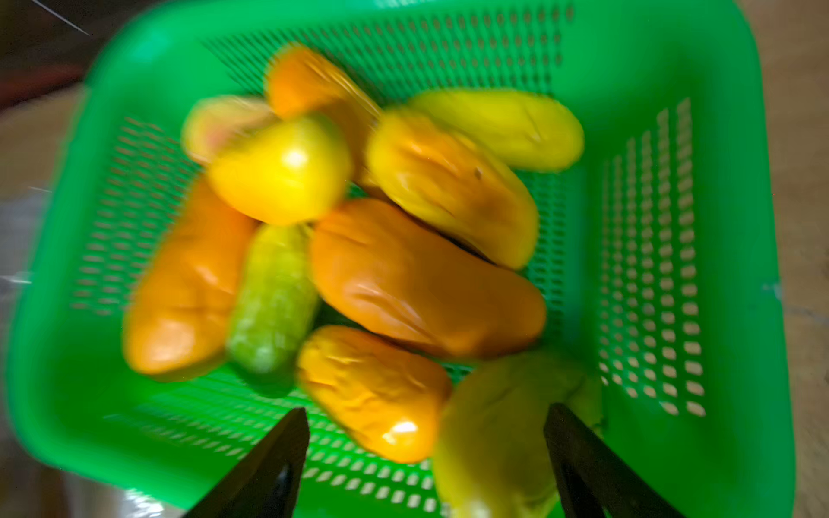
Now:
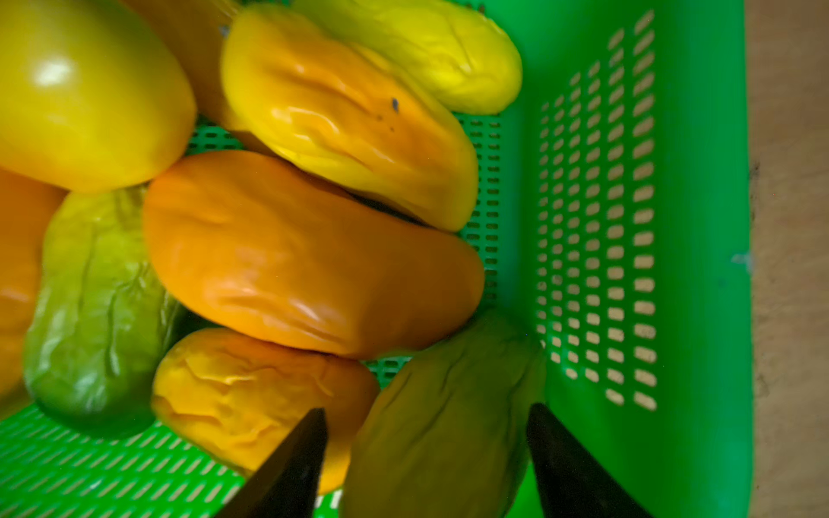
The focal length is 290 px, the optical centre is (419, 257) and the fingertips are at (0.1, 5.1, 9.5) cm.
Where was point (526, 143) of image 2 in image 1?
[588, 194]
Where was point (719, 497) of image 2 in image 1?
[762, 490]
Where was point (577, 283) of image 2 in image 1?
[634, 311]
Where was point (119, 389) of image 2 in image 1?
[279, 359]
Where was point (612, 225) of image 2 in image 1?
[663, 261]
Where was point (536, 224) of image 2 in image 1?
[599, 260]
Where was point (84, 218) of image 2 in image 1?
[271, 241]
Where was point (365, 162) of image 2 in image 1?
[451, 212]
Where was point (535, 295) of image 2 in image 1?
[598, 322]
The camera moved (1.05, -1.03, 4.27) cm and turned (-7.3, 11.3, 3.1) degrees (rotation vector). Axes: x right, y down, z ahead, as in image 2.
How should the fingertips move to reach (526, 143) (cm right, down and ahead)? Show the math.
Same point in image 1: (588, 194)
Lens distortion: small, but non-square pixels can throw off triangulation
Estimated depth ≈ 16.6 cm
Right of the camera ≈ 6.1 cm
Down from the camera ≈ -6.0 cm
Offset = (right, down, depth) - fingertips = (6.1, -6.0, 16.6) - (0.1, 5.1, 9.5) = (6.0, -11.1, 7.1) cm
If I closed now, would that point be between the fingertips? no
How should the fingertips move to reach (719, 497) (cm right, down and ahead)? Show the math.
Same point in image 1: (762, 490)
Lens distortion: small
With the camera's turn undone = (762, 490) rotated by (7.3, -11.3, -3.1) degrees = (640, 390)
Shift in y = 390 - 497 = -107 px
Pixels from centre = 390 - 257 = 133 px
Depth = (focal length * move down - pixels from centre * move ahead) / shift = (290 * (-1.03) - 133 * 4.27) / (-107) = (-298.7 - 567.91) / (-107) = -866.61 / (-107) = 8.1 cm
Right of the camera ≈ 8.4 cm
Down from the camera ≈ 6.3 cm
Offset = (right, down, depth) - fingertips = (8.4, 6.3, 8.1) - (0.1, 5.1, 9.5) = (8.3, 1.2, -1.4) cm
If I closed now, would that point be between the fingertips? no
